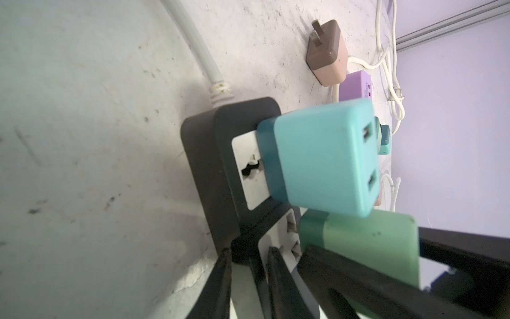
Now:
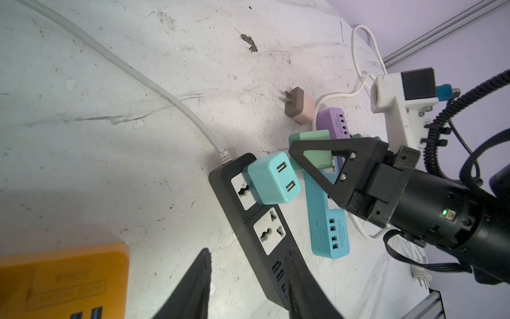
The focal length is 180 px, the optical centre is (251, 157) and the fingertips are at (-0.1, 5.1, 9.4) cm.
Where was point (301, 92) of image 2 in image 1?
[337, 30]
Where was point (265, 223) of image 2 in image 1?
[277, 238]
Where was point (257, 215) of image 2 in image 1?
[267, 222]
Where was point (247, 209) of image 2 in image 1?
[253, 207]
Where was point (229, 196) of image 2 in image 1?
[226, 175]
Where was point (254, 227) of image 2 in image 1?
[260, 244]
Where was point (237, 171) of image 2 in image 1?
[247, 128]
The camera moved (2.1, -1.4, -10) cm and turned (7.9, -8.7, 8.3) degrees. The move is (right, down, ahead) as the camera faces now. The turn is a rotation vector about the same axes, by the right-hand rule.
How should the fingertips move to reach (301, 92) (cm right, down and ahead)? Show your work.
Same point in image 1: (337, 30)
Lens distortion: small
Corrected for the turn = (337, 30) rotated by (-7.9, 8.7, -8.3) degrees = (346, 44)
Parallax in y = 44 − 92 = -48 px
Pixels from centre = 44 − 157 = -113 px
Depth = (focal length × move down − pixels from centre × move ahead) / parallax = (180 × (-1.4) − (-113) × (-10)) / (-48) = (-252 − 1130) / (-48) = -1382 / (-48) = 28.8 cm
Right of the camera ≈ 8.1 cm
Down from the camera ≈ -9.7 cm
Offset = (right, down, depth) − fingertips = (8.1, -9.7, 28.8) − (-0.1, 5.1, 9.4) = (8.2, -14.8, 19.4) cm
Is that point where the fingertips would close? no
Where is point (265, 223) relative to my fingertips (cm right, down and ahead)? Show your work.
Same point in image 1: (277, 238)
Lens distortion: small
Corrected for the turn = (277, 238) rotated by (-7.9, 8.7, -8.3) degrees = (324, 267)
Parallax in x = 324 − 265 = 59 px
Pixels from centre = 324 − 251 = 73 px
Depth = (focal length × move right − pixels from centre × move ahead) / parallax = (180 × 2.1 − 73 × (-10)) / 59 = (378 − (-730)) / 59 = 1108 / 59 = 18.8 cm
Right of the camera ≈ 1.5 cm
Down from the camera ≈ 6.5 cm
Offset = (right, down, depth) − fingertips = (1.5, 6.5, 18.8) − (-0.1, 5.1, 9.4) = (1.6, 1.4, 9.4) cm
Is that point where the fingertips would close? no
